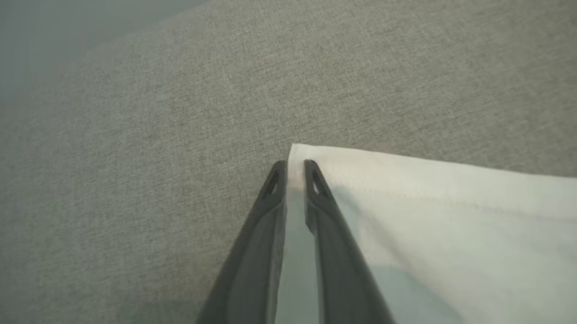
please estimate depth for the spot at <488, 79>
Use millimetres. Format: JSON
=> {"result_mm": 99}
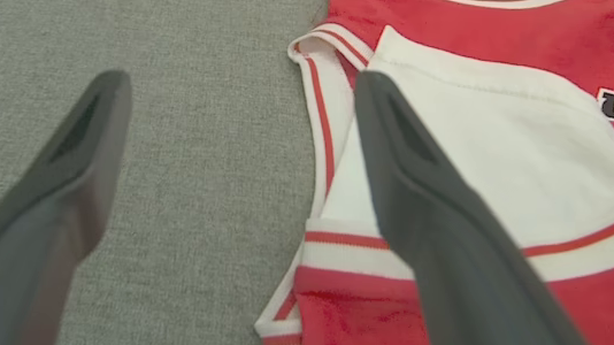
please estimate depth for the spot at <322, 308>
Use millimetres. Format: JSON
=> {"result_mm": 199}
